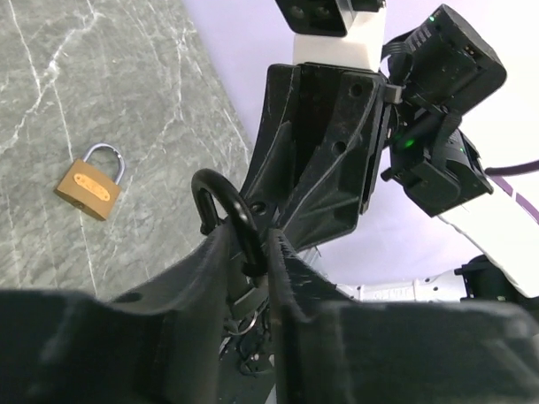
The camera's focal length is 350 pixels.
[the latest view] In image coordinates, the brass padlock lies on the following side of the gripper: left.
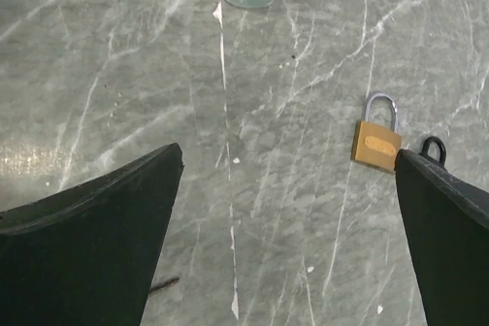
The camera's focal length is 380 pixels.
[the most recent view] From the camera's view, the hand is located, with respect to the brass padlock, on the left.
